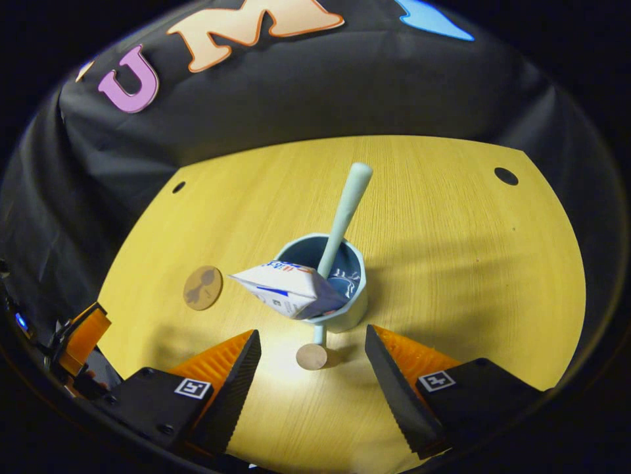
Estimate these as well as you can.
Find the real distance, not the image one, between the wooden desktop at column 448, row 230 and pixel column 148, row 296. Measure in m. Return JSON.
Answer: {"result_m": 0.526}
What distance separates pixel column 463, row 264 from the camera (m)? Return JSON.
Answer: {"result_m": 0.206}
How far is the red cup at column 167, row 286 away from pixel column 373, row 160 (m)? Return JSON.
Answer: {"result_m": null}
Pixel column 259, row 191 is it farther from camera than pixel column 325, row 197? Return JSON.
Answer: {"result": true}
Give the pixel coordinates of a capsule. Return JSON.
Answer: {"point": null}
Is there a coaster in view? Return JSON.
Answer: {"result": true}
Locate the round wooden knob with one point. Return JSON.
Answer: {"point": [311, 357]}
